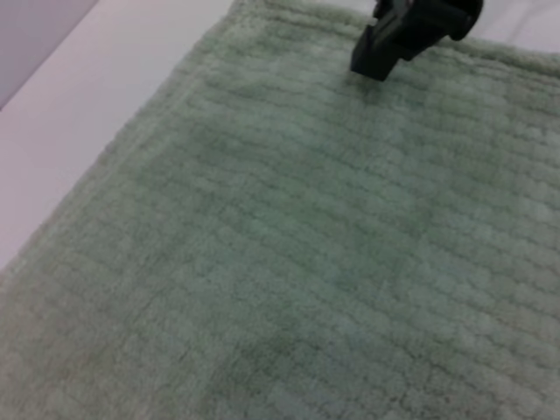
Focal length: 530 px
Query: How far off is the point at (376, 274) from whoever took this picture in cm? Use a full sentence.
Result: In this image, the depth of the point at (376, 274) is roughly 23 cm.
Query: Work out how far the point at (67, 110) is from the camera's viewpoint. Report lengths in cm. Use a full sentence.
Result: The point at (67, 110) lies at roughly 33 cm from the camera.
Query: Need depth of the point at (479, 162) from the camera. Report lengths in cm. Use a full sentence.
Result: The camera is separated from the point at (479, 162) by 24 cm.
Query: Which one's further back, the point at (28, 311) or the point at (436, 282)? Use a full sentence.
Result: Of the point at (28, 311) and the point at (436, 282), the more remote from the camera is the point at (28, 311).
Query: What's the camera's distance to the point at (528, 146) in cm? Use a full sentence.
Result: The range from the camera to the point at (528, 146) is 24 cm.
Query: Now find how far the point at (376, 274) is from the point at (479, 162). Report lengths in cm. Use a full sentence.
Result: The actual distance between the point at (479, 162) and the point at (376, 274) is close to 7 cm.
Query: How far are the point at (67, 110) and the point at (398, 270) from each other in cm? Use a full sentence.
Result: Measured in 3D, the distance from the point at (67, 110) to the point at (398, 270) is 22 cm.
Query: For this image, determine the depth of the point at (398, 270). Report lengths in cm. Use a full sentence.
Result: The range from the camera to the point at (398, 270) is 22 cm.
